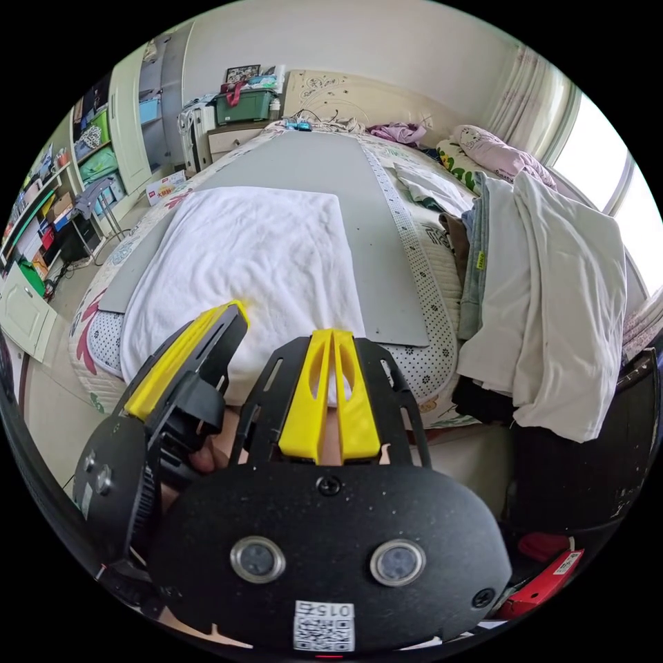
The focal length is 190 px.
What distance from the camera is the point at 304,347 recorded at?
102mm

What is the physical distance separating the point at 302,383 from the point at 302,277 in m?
0.154

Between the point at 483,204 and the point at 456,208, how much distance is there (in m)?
0.289

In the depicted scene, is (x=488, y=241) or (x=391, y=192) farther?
(x=391, y=192)

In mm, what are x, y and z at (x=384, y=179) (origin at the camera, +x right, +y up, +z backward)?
(169, 510, -505)

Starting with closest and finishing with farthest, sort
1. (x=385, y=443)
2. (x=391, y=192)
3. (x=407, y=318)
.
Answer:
(x=385, y=443), (x=407, y=318), (x=391, y=192)

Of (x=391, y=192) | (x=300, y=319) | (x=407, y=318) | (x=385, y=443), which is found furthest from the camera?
(x=391, y=192)

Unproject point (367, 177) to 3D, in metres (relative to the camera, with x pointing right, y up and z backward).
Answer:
(0.106, 0.477, -0.473)

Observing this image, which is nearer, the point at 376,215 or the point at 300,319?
the point at 300,319

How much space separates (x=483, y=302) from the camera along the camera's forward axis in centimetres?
22.7

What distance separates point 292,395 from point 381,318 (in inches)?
6.77

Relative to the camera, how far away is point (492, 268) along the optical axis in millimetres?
224

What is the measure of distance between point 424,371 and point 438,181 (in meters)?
0.763

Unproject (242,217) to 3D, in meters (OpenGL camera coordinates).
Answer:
(-0.133, 0.173, -0.240)

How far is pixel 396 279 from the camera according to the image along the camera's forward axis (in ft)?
0.876

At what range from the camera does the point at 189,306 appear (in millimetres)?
167

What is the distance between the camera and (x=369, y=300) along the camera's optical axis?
0.235 metres

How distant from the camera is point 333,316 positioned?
0.646 ft

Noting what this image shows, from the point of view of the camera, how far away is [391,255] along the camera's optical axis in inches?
11.58

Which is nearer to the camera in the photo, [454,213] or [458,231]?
[458,231]

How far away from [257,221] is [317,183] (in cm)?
25.9

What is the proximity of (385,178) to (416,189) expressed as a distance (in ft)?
0.422

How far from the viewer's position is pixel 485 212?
0.816 feet
